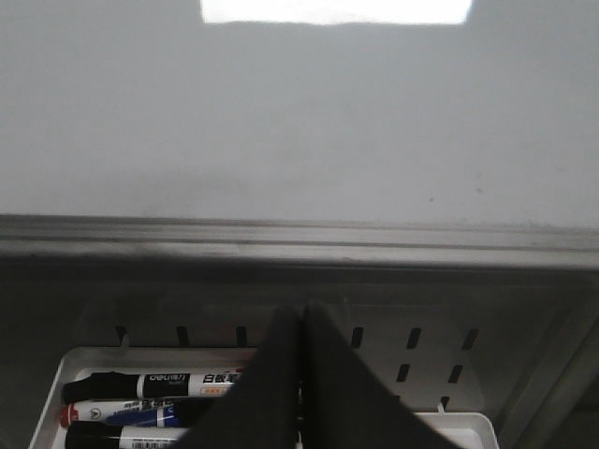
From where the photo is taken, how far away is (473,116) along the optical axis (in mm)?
210

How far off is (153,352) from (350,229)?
0.19 meters

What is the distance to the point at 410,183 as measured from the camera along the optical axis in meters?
0.21

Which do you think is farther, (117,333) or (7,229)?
(117,333)

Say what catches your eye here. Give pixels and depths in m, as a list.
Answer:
- white tray [473,426]: 0.375 m

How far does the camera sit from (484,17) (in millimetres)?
213

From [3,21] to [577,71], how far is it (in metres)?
0.26

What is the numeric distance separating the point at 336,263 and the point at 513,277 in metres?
0.08

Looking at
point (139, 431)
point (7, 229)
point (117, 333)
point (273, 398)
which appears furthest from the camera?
point (117, 333)

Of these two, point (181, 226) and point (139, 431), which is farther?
point (139, 431)

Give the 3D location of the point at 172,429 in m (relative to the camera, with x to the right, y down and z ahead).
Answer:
(-0.080, 0.131, 0.282)

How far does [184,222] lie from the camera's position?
20.4 cm

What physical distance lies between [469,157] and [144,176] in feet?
0.48

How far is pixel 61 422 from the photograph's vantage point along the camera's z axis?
0.29 metres

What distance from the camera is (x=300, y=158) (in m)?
0.21

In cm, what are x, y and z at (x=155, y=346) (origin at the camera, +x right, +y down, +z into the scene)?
(-10.5, 9.4, 32.7)

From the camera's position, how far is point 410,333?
1.023 feet

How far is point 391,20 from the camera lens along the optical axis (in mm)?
212
